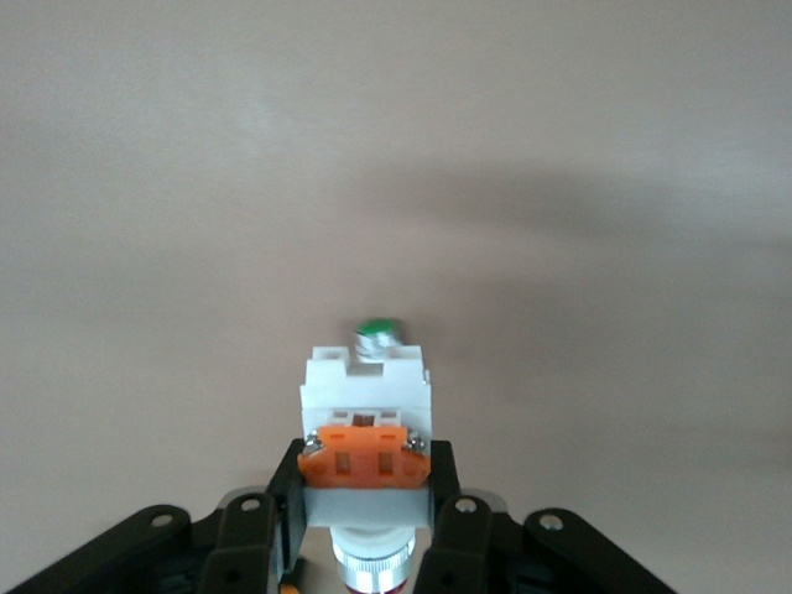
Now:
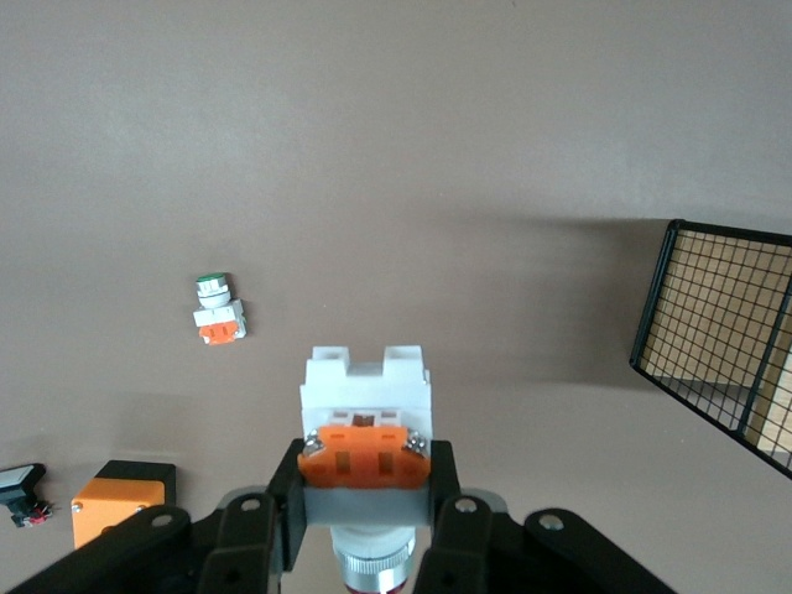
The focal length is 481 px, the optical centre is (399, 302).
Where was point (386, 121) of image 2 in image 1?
[649, 105]
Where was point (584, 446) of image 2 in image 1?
out of view
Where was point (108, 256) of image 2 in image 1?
[238, 295]
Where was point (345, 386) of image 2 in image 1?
moved
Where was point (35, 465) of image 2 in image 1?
hidden
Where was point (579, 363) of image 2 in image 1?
out of view
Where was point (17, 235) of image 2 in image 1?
[121, 266]
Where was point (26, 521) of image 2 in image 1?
out of view
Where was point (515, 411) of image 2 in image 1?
[771, 507]
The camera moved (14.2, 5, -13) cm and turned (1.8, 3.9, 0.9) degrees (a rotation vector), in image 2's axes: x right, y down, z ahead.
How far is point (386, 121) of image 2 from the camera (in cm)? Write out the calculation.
Same point in image 1: (649, 105)
Lens distortion: small
Without the rotation = (649, 105) rotated by (-1.8, -3.9, -0.9) degrees = (603, 125)
Disparity in x = 603 - 386 = 217 px
Pixels from centre = 603 - 399 = 204 px
Depth = (focal length · move right - pixels from centre · move ahead) / disparity = (481 · 14.2 - 204 · (-13)) / 217 = (6830.2 - (-2652)) / 217 = 9482.2 / 217 = 43.7 cm
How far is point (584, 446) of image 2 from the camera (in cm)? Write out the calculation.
Same point in image 1: out of view, so can't triangulate
Depth by eye ≈ 53.2 cm
